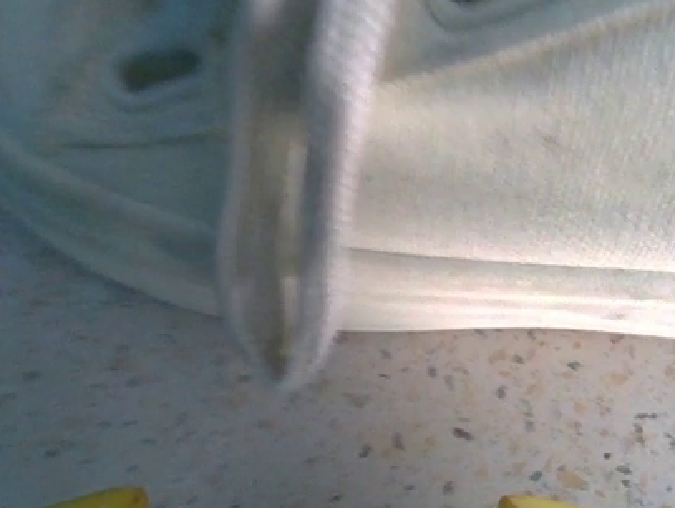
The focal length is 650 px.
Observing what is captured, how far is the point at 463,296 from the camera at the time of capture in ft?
0.390

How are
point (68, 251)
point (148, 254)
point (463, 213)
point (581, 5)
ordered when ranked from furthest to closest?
point (68, 251) > point (148, 254) > point (463, 213) > point (581, 5)

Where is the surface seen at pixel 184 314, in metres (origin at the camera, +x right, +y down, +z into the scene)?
(-0.037, 0.015, 0.156)

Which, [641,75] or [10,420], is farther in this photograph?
[10,420]

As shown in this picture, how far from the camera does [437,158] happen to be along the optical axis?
10.2 centimetres

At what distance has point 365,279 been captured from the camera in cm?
11.8

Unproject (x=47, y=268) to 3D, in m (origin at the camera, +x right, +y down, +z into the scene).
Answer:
(-0.075, 0.004, 0.163)

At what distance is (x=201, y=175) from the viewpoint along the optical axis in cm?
11.6

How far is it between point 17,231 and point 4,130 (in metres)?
0.051

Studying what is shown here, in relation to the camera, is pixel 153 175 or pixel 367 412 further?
pixel 367 412

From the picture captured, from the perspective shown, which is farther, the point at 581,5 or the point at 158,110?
the point at 158,110

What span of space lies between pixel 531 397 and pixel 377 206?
6.4 cm

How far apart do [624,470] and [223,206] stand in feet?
0.334

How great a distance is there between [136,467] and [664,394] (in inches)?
4.75

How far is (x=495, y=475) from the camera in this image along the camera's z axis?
5.54 inches

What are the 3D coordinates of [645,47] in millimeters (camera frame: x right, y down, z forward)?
(36, -24, 77)

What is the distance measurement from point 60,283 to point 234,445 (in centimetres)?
6.1

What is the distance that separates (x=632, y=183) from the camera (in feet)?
0.301

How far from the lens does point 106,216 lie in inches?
4.83

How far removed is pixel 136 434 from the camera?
0.150 m

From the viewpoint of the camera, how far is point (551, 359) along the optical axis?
14.5 centimetres

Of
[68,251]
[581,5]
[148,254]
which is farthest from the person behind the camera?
[68,251]

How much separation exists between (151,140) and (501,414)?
9.4 cm
